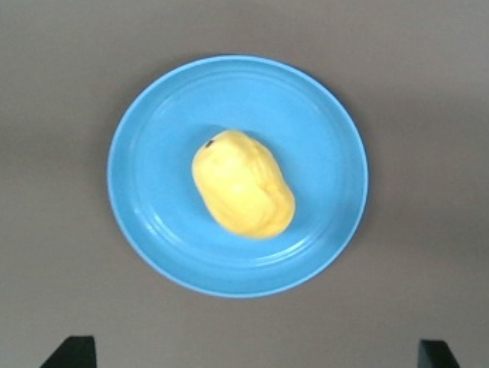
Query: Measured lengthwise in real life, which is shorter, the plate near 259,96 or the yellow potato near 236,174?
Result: yellow potato
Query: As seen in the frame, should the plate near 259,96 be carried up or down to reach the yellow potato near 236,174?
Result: down
